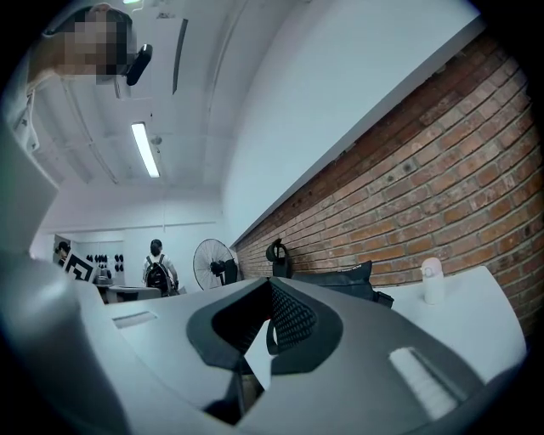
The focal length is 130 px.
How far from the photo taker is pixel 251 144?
4.241ft

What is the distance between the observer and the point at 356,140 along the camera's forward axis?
0.510 m

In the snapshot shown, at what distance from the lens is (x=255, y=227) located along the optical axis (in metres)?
1.695

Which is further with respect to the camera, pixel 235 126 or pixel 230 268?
pixel 230 268

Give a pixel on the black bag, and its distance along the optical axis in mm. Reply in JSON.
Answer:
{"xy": [336, 281], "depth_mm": 343}

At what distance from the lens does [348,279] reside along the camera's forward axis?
0.316 meters

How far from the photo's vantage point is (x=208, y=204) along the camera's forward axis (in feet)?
10.052

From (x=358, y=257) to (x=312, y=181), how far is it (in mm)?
525

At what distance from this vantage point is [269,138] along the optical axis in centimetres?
95.2

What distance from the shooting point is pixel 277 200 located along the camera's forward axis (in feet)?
3.139

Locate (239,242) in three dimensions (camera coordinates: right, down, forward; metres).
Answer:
(-0.635, 0.553, 2.491)

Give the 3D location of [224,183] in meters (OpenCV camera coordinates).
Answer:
(-1.009, -0.680, 2.671)

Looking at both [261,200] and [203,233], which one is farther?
[203,233]

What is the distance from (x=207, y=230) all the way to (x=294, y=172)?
275.7cm

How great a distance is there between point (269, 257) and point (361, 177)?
862 millimetres

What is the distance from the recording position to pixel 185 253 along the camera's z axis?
2.491 m

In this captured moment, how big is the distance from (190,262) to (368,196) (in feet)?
10.442

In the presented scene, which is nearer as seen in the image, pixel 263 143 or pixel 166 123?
pixel 263 143
